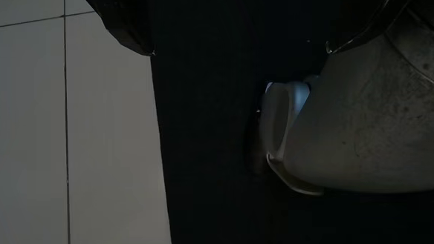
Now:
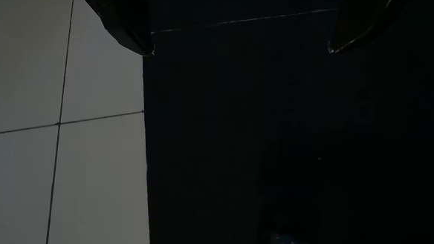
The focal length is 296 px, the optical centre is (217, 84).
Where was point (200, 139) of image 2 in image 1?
[194, 25]
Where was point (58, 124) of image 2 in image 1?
[63, 17]
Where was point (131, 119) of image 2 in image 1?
hidden
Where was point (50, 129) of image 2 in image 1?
[55, 21]
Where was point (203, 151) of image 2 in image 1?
[198, 35]
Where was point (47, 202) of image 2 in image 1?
[59, 79]
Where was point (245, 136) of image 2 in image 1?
[236, 22]
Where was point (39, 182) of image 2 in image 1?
[50, 64]
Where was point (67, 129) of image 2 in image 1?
[71, 19]
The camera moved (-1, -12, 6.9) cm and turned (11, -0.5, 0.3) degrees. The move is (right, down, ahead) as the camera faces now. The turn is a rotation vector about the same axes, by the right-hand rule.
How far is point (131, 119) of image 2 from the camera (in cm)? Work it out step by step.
Same point in image 1: hidden, so can't triangulate
Estimated depth ≈ 65.4 cm
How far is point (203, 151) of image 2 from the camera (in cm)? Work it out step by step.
Same point in image 1: (198, 35)
Lens distortion: small
With the camera's turn undone = (198, 35) rotated by (-11, 0.5, -0.3) degrees = (201, 92)
Parallax in y = 92 − 151 = -59 px
Pixels from centre = 92 − 84 = 8 px
Depth = (focal length × move down − pixels from centre × move ahead) ÷ parallax = (296 × (-12) − 8 × 6.9) ÷ (-59) = (-3552 − 55.2) ÷ (-59) = -3607.2 ÷ (-59) = 61.1 cm
